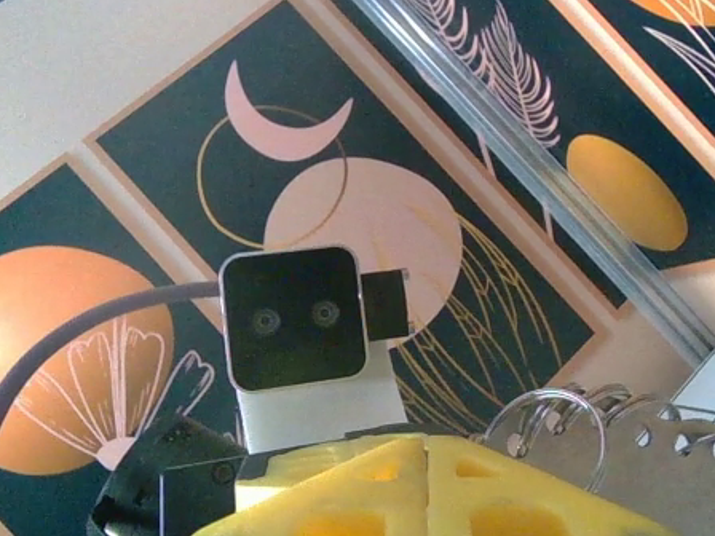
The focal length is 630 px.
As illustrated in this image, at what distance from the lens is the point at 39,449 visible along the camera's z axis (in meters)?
0.76

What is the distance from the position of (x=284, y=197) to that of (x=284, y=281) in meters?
0.62

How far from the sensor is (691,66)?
0.51 meters

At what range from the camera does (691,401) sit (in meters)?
0.71

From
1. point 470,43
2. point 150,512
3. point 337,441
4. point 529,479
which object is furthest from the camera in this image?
point 470,43

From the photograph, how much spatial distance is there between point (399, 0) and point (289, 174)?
27.3 centimetres

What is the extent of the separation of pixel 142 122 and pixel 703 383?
756 mm

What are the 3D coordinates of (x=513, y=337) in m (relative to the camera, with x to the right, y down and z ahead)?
(0.202, 0.090, 0.808)

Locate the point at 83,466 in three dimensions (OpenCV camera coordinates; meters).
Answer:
(-0.311, 0.226, 0.757)

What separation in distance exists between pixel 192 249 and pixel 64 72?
0.28 m

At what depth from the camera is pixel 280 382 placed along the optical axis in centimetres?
19.6

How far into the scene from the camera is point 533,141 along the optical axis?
0.81m

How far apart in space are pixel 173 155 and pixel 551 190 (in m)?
0.49

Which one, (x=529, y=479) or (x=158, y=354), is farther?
(x=158, y=354)

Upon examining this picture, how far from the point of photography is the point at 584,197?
80.3cm

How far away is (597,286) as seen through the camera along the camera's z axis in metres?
0.82

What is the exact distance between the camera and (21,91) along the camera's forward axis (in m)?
0.80

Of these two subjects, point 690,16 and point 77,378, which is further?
point 77,378

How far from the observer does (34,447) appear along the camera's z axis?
0.76 metres

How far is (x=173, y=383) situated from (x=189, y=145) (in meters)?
0.29

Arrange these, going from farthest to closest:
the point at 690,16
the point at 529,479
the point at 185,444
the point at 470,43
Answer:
the point at 470,43
the point at 690,16
the point at 185,444
the point at 529,479

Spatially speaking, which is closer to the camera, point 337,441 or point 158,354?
point 337,441

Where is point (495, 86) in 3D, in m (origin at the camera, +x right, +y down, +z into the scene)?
(0.179, -0.235, 0.794)
